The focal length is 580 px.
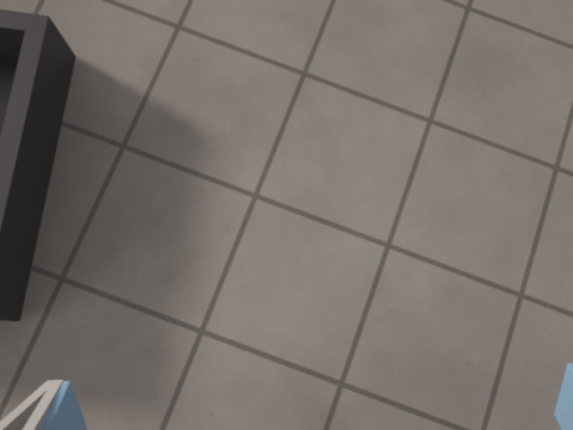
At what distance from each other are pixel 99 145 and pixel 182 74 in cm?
4.5

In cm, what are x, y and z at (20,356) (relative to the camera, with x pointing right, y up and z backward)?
(-10.1, -5.4, -22.2)

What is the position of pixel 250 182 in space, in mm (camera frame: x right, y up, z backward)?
(-15, 14, -239)

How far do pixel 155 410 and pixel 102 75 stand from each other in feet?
0.453

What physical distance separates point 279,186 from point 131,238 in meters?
0.063

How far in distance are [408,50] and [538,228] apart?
3.76 inches

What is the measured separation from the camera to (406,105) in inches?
9.79

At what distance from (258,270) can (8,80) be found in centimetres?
12.9

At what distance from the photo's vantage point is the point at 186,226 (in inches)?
9.22

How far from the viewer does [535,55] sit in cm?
25.6

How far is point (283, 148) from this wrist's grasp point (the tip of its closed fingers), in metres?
0.138

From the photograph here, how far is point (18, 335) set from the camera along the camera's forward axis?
8.79 inches

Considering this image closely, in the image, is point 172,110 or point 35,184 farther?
point 172,110

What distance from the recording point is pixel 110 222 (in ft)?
0.766

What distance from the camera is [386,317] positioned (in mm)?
230

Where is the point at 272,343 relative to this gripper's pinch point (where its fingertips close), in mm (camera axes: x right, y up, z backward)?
(-12, -12, -104)

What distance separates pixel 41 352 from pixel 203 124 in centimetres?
11.0

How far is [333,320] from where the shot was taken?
0.751 ft

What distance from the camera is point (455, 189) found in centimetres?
24.2

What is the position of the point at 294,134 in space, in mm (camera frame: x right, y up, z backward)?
(3, 34, -244)

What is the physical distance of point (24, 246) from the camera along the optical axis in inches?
8.66
